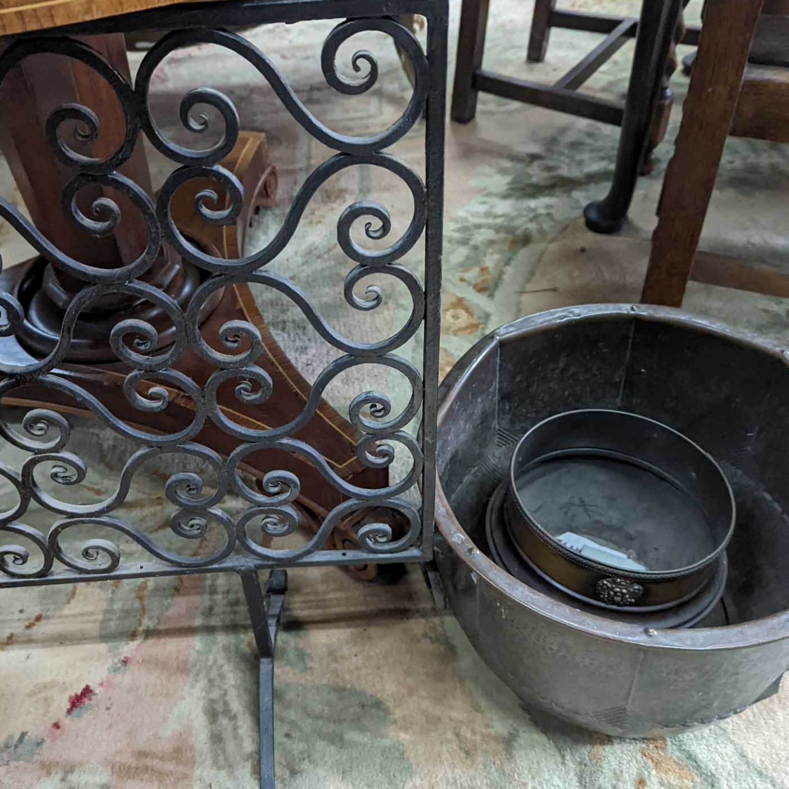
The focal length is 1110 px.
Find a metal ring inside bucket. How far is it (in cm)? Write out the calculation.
Position in the image: (617, 509)
Opposite edges: (511, 465), (722, 551)
Apparent size = √((722 − 511)² + (551 − 465)²) = 228 px
Real size ≈ 18.6 cm
Depth = focal length × real size ÷ apparent size = 1110 × 18.6 ÷ 228 = 90.6 cm
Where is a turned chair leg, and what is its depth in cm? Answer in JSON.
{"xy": [709, 98], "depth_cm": 92.8}
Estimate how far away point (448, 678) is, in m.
0.865
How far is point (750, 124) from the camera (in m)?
0.945
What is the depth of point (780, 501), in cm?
87.0
